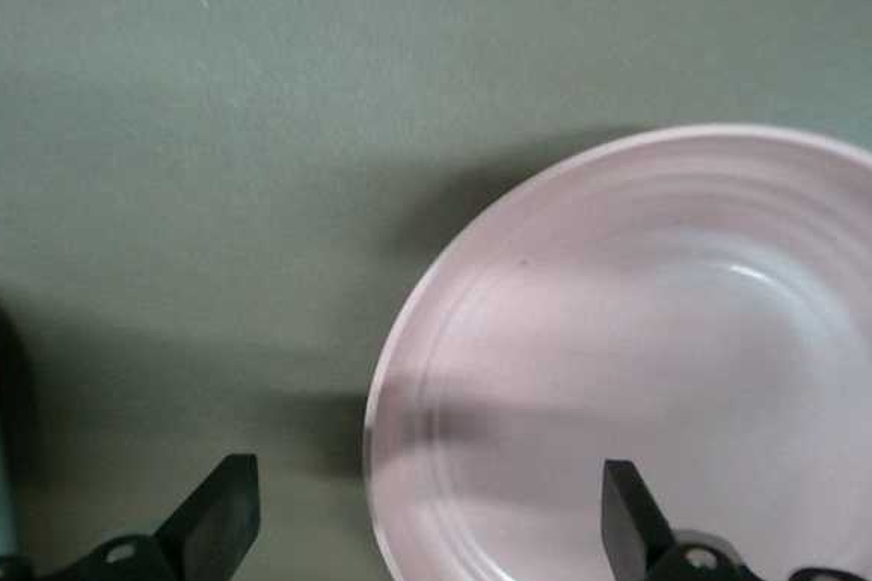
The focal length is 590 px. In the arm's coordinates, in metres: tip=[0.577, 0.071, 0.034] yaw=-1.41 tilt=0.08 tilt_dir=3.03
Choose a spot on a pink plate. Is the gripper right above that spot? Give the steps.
Pink plate: pixel (706, 305)
Spot straight below the gripper: (439, 440)
Error right in the image ~ 0.086 m
Error up in the image ~ 0.046 m
Image right, in the arm's axes = (cos(yaw), sin(yaw)) = (cos(-1.41), sin(-1.41)) = (0.160, -0.987)
Image up, in the arm's axes = (-sin(yaw), cos(yaw)) = (0.987, 0.160)
Move = error right * image right + error up * image up = 0.086 * (0.160, -0.987) + 0.046 * (0.987, 0.160) = (0.059, -0.078) m
New position = tip + move = (0.577, 0.071) + (0.059, -0.078) = (0.636, -0.007) m
Length of the move = sqrt(0.059**2 + (-0.078)**2) = 0.098 m
Lined up (within 0.02 m)? 0.098 >= 0.02, so no
